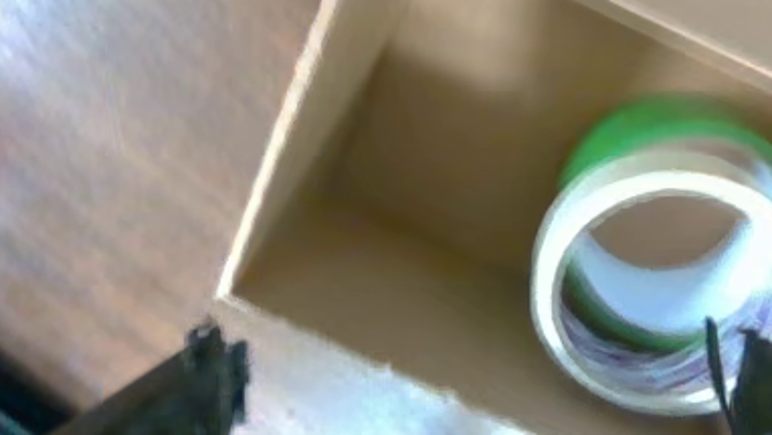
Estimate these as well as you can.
Relative to the end effector, the tape roll at pixel <700, 144> falls on the right.
Counting only the direction the gripper points, the tape roll at pixel <700, 144> is ahead of the jaw tips by 131 mm.
